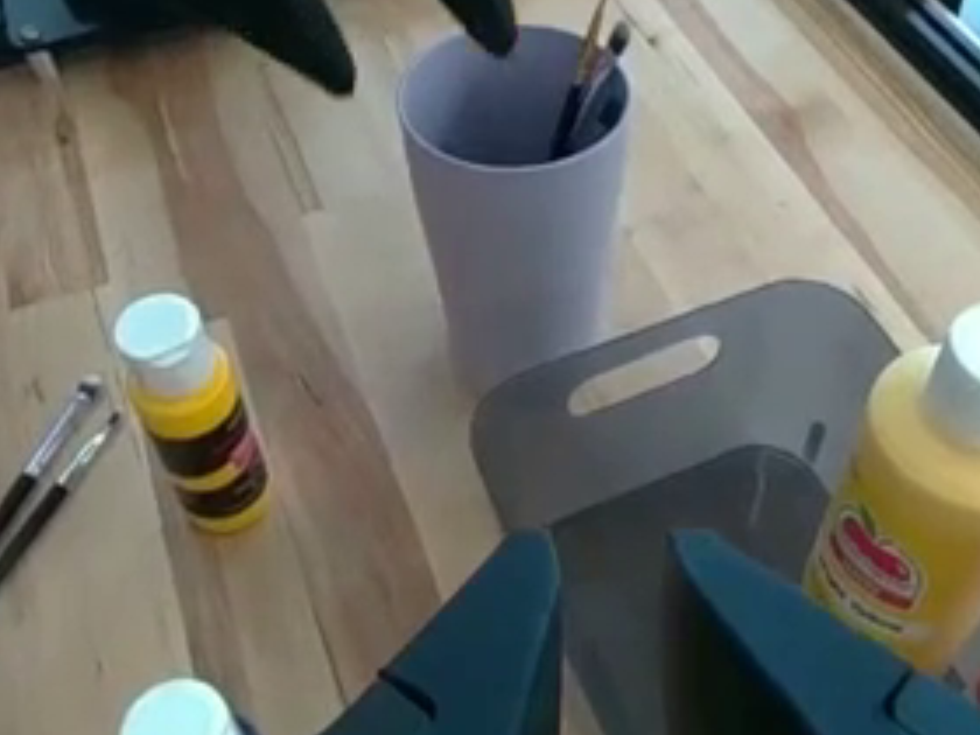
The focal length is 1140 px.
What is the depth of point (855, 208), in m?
0.509
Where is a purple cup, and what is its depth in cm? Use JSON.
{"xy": [519, 187], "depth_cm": 34.3}
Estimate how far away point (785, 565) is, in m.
0.398
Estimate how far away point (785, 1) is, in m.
0.607
